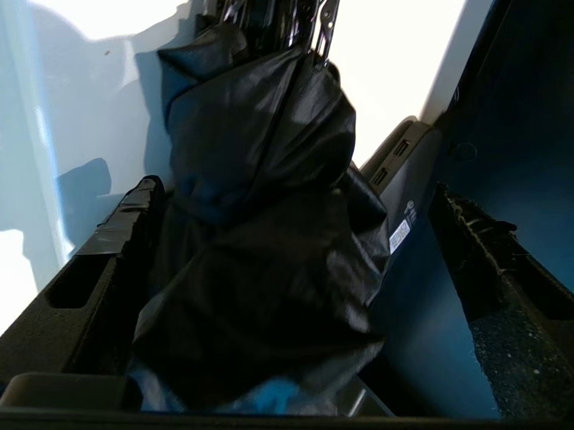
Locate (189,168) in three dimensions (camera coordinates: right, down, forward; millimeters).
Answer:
(-36, -17, 142)

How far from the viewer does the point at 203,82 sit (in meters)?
0.134

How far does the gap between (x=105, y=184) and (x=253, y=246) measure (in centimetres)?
9.5

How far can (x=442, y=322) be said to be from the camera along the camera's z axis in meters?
0.501

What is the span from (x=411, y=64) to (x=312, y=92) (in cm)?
17.7

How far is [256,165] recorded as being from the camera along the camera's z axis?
13.3 centimetres

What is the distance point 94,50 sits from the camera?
0.132m

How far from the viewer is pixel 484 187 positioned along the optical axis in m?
0.421

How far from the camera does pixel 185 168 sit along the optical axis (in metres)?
0.143

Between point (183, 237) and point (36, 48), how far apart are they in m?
0.082

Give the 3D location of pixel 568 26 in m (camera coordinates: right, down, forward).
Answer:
(0.242, -0.163, 0.344)

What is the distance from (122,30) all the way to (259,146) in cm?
6.5

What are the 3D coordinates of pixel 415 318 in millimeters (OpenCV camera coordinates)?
(173, 140, 527)

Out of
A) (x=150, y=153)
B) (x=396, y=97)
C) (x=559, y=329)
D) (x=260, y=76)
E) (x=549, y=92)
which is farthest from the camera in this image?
(x=549, y=92)

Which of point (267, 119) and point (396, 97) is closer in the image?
point (267, 119)

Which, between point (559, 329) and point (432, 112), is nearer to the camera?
point (559, 329)

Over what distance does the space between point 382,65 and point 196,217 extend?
0.166 meters

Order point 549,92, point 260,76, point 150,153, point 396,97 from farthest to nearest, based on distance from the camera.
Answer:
point 549,92, point 396,97, point 150,153, point 260,76

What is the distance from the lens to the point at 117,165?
0.161m

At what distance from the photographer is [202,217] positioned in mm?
149

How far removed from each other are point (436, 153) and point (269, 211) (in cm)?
25.4

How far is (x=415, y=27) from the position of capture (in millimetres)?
248

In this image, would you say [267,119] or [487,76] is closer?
[267,119]
